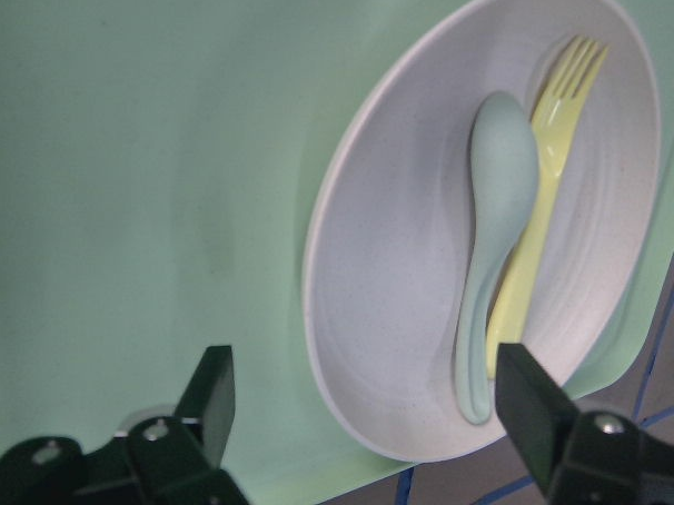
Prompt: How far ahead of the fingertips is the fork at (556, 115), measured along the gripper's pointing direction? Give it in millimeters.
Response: 88 mm

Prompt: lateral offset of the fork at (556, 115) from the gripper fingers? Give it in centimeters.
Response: 8.7 cm right

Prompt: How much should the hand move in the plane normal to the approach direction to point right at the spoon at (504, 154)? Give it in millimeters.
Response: 58 mm right, then 60 mm up

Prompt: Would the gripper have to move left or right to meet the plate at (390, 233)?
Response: Right

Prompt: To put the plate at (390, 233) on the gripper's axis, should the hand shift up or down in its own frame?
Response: Up

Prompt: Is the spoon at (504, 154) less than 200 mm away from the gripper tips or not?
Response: Yes

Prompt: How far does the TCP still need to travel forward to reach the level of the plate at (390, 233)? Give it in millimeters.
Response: 55 mm

